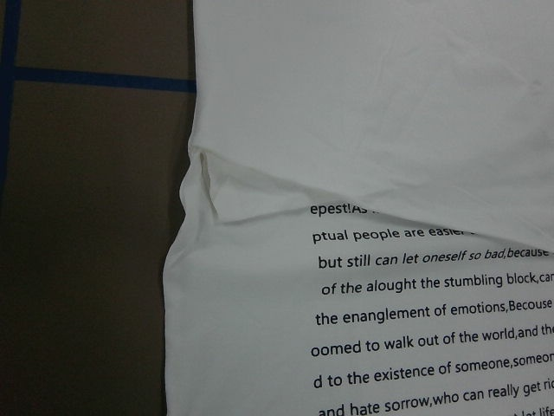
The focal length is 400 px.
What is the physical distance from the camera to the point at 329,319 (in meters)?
0.31

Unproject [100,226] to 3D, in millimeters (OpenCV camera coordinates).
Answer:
(-123, 11, 281)

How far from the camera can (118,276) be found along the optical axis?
27.9 cm

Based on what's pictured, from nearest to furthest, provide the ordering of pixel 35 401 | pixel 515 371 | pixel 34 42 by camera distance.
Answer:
pixel 35 401, pixel 34 42, pixel 515 371

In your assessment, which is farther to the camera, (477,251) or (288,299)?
(477,251)

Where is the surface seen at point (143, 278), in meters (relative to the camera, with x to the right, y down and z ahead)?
(-0.094, 0.048, 0.283)

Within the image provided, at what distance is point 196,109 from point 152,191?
7.0cm

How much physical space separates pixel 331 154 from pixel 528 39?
9.43 inches

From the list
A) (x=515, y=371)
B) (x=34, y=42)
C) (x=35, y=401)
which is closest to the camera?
(x=35, y=401)

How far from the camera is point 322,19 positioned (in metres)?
0.34

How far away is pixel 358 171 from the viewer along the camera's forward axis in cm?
32.6

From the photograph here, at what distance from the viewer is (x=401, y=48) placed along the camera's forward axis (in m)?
0.35

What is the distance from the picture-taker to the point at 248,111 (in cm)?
31.3

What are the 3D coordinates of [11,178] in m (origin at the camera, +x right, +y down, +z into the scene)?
(-0.180, -0.022, 0.272)

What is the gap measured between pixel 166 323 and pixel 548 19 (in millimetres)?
451

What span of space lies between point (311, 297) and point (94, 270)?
0.16 m

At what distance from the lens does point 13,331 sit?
0.26 meters

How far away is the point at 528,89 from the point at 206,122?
0.30 meters

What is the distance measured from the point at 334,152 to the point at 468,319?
6.92 inches

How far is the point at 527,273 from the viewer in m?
0.35

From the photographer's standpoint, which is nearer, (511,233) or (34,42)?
(34,42)

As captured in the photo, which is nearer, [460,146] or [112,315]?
[112,315]

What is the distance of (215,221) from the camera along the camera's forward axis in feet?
0.97
